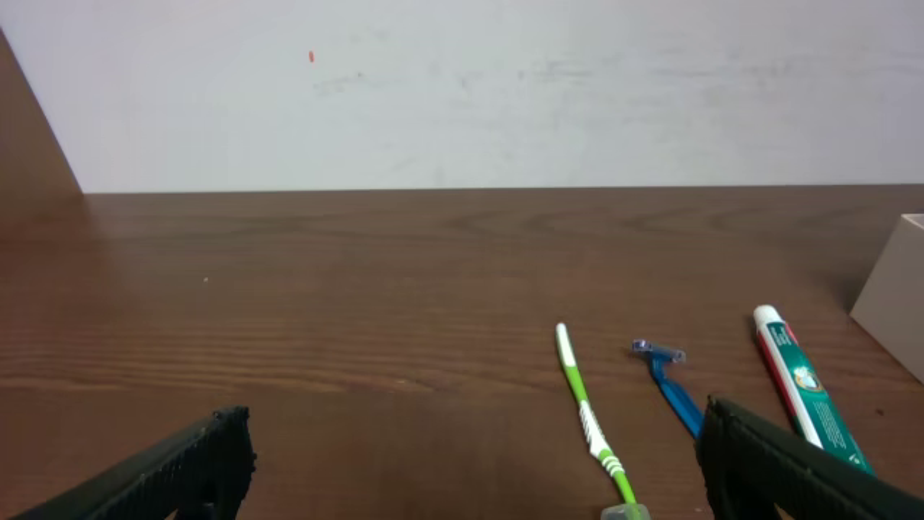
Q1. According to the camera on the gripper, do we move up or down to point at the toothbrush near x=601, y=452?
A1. Down, in the image.

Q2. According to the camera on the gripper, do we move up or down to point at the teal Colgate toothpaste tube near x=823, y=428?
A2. Down, in the image.

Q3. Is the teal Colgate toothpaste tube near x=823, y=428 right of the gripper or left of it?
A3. Hmm, right.

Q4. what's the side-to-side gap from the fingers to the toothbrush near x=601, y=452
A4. Roughly 0.078 m right.

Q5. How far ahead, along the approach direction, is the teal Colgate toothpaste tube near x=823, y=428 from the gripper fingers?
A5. 0.129 m ahead.

